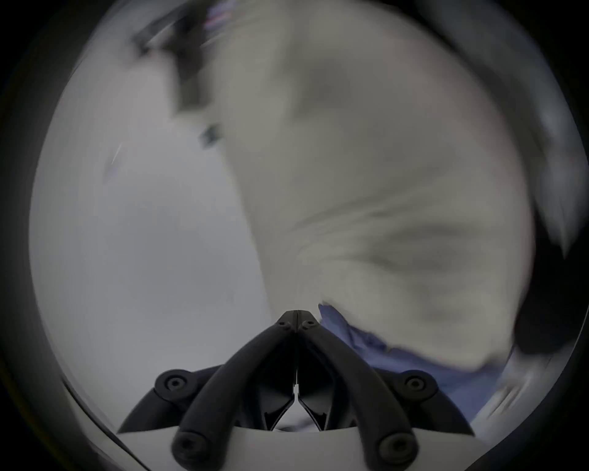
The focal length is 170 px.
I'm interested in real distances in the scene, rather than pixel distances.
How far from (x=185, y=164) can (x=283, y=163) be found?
46.09 inches

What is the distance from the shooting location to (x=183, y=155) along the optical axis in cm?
109.7

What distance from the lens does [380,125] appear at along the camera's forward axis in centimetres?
16.3

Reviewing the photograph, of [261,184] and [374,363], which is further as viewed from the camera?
[261,184]

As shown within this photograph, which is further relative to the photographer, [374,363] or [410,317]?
[374,363]

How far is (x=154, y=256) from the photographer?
36.86 inches

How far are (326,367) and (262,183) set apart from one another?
49.5 cm

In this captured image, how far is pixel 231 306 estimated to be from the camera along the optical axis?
1.104 metres

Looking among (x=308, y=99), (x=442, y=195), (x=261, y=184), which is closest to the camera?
(x=442, y=195)

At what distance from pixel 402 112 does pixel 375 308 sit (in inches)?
12.75

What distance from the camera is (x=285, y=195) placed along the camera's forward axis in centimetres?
41.2

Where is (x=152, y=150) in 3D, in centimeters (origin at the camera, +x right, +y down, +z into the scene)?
(-112.3, -67.4, 95.9)

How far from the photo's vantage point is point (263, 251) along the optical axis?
2.579ft

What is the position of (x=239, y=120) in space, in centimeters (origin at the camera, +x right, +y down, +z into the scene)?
(-16.5, -34.5, 42.8)

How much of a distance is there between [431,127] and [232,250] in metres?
1.217

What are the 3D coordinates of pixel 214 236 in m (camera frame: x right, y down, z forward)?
(-0.563, 0.004, 1.132)

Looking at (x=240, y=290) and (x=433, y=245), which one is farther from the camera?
(x=240, y=290)

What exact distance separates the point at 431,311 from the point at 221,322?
122.8 centimetres

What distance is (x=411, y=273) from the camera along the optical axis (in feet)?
0.692

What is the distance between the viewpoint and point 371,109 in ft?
0.518

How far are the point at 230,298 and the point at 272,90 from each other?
46.65 inches

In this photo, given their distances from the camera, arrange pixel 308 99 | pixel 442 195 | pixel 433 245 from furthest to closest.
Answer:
pixel 308 99 → pixel 433 245 → pixel 442 195

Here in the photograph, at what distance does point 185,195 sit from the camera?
1086 millimetres
